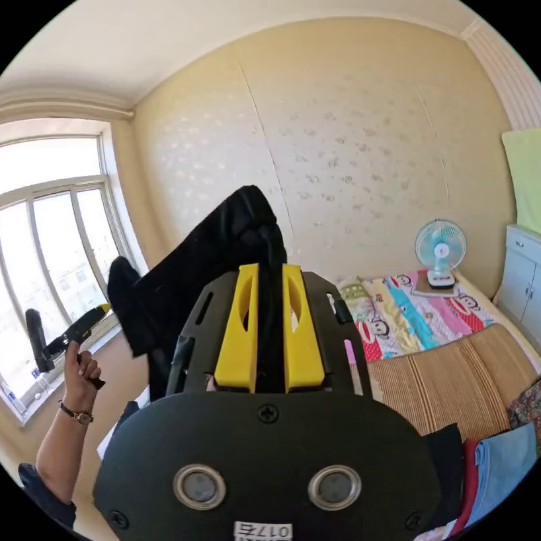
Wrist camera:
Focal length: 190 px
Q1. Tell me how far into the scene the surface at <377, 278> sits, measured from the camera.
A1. 1.42 m

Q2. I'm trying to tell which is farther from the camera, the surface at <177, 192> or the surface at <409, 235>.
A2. The surface at <177, 192>

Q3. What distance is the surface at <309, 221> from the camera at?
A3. 1.40 m

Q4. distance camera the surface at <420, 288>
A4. 1.10 m

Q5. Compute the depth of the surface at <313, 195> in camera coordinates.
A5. 1.32 m

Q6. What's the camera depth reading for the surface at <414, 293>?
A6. 1.09 m

